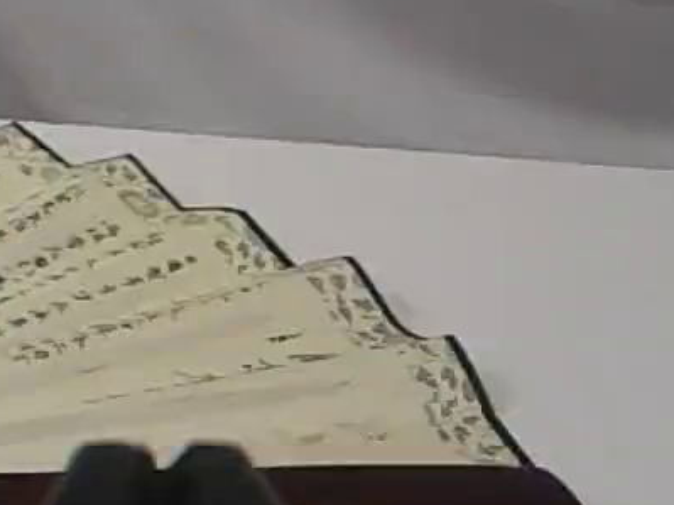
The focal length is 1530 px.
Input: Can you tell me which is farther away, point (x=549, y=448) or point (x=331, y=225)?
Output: point (x=331, y=225)
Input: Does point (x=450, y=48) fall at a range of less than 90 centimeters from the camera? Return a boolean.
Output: false
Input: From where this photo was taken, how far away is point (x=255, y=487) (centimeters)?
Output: 10.7 centimeters
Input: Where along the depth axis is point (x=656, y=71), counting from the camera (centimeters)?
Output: 139.2 centimeters
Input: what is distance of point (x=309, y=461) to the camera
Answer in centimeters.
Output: 47.3 centimeters
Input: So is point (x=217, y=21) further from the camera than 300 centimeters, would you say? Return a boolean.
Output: false
